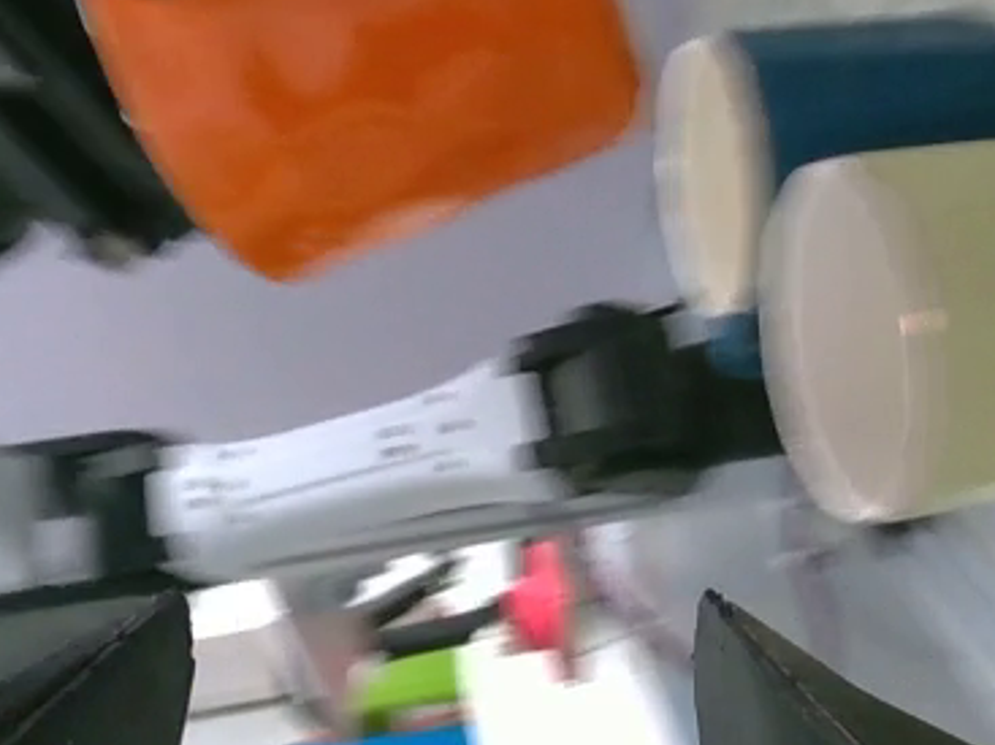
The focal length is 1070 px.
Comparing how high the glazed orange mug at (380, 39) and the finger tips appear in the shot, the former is higher.
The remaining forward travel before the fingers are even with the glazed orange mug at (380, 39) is 8.7 centimeters.
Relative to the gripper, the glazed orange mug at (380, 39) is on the left.
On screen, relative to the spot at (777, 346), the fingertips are lower.
